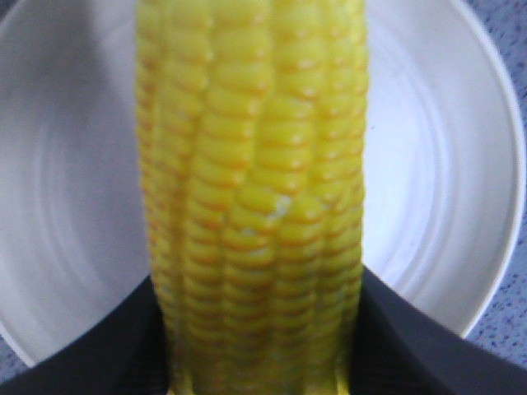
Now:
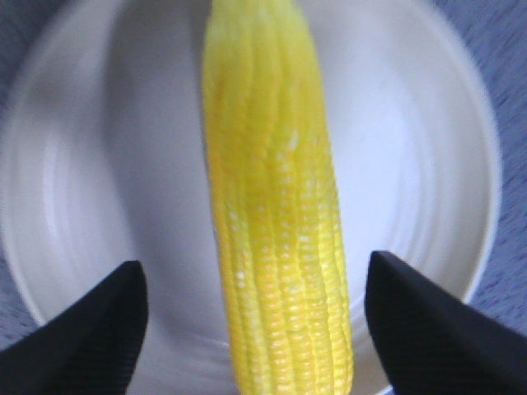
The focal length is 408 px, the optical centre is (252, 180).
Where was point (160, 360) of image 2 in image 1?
hidden
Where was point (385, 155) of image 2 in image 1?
[397, 148]
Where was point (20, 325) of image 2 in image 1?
out of view
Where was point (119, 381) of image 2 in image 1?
on the gripper
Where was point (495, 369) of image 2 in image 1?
on the gripper
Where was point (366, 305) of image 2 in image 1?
on the gripper
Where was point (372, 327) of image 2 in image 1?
on the gripper
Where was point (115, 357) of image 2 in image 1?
on the gripper
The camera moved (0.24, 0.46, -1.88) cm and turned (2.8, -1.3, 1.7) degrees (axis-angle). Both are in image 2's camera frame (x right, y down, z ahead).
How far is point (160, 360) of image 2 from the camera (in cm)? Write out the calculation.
In image 1: hidden, so can't triangulate
Estimated depth ≈ 18.6 cm
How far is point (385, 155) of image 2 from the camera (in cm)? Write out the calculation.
In image 1: (397, 148)
Lens distortion: small
Without the rotation = (397, 148) rotated by (-2.8, 1.3, -1.7) degrees = (406, 163)
Disparity in x = 406 - 385 = 21 px
Pixels from centre = 406 - 252 = 154 px
Depth = (focal length · move right - pixels from centre · move ahead) / disparity = (408 · 0.24 - 154 · (-1.88)) / 21 = (97.92 - (-289.52)) / 21 = 387.44 / 21 = 18.4 cm
